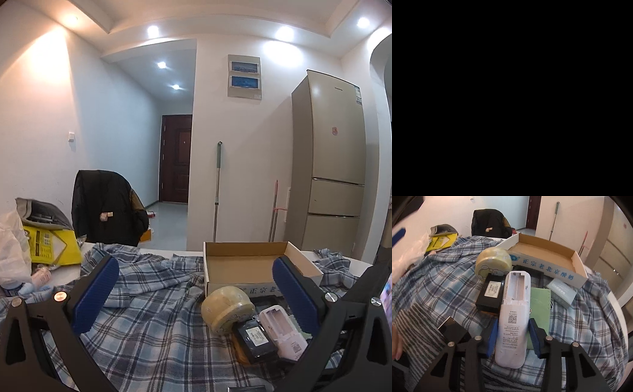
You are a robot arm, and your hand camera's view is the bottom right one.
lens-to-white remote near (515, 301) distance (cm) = 11.8
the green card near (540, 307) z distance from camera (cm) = 13.5
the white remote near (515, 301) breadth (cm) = 3.6
